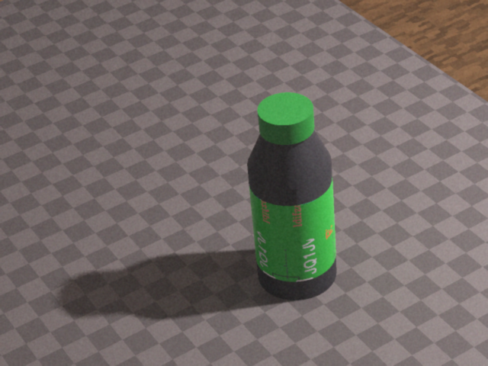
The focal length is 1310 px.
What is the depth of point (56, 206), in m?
0.841
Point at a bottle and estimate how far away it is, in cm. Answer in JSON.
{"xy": [292, 200], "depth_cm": 71.0}
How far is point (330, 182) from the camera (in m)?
0.722
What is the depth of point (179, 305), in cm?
76.1
